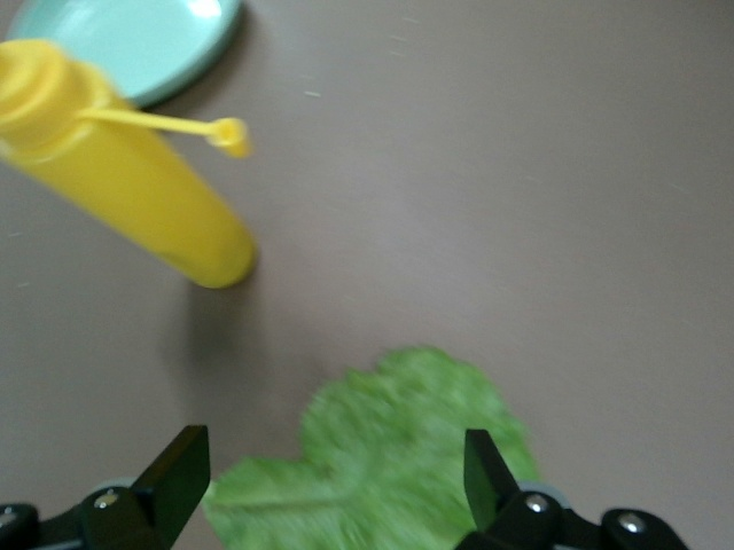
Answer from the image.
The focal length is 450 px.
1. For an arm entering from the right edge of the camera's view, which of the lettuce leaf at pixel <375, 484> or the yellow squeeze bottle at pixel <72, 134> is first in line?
the lettuce leaf
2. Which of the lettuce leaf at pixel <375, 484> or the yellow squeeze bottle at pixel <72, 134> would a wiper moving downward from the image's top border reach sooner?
the yellow squeeze bottle
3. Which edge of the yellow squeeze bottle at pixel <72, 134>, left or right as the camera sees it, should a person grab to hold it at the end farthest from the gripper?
left
